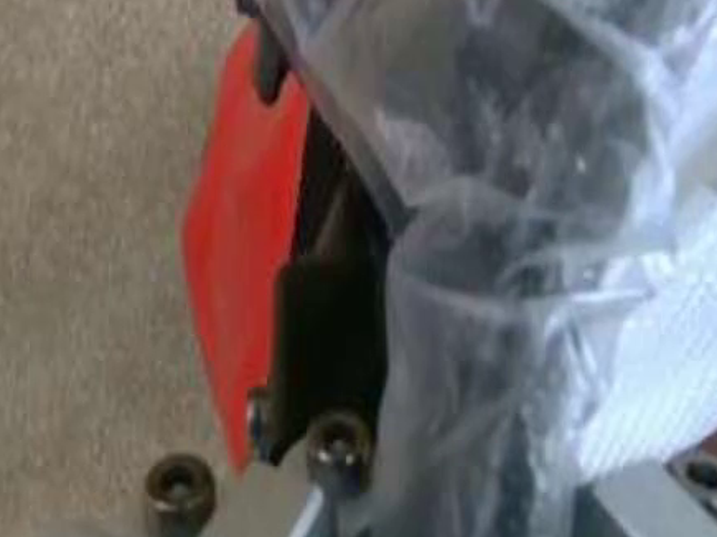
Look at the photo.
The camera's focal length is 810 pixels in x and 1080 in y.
- So how far is the spot at 40,124 from the spot at 155,224?
(a) 3 inches
(b) 1 inch
- a
- Depth to the spot at 53,185, please.
(a) 33 inches
(b) 22 inches
(c) 15 inches
- c
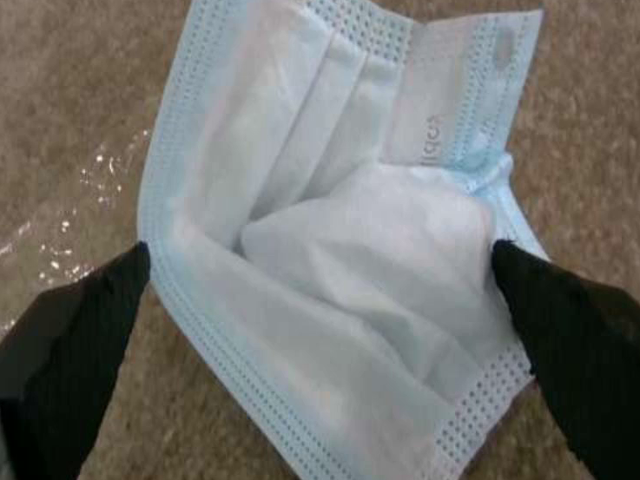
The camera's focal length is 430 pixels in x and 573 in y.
- So how far is the spot at 297,228 from the spot at 577,167?
(a) 4 inches
(b) 2 inches
(c) 9 inches
(d) 19 inches
- a
- Depth to the light-blue face mask seen at 323,269, please.
(a) 5 inches
(b) 11 inches
- a
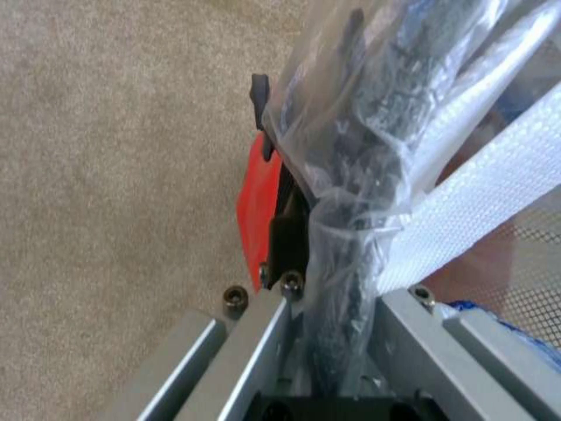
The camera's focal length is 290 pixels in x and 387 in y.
- So how far is the spot at 103,192 from the bag seen at 350,147?
(a) 7 inches
(b) 15 inches
(c) 4 inches
- b
- Depth to the bag seen at 350,147, please.
(a) 6 inches
(b) 3 inches
- b
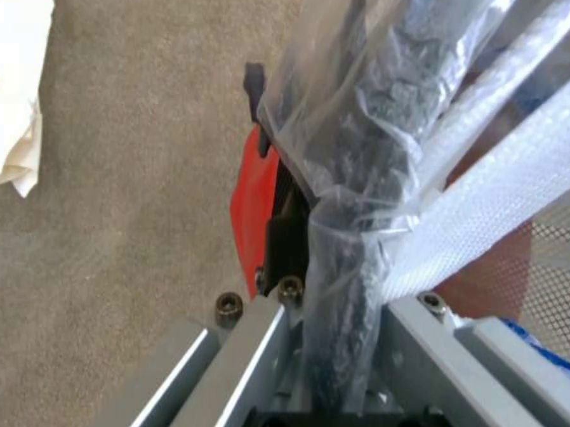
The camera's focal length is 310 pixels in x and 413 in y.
- So how far is the spot at 202,403 from the spot at 400,396?
(a) 4 inches
(b) 9 inches
(c) 2 inches
- c
- Depth to the spot at 396,341, please. No need to be exact.
- 3 inches.
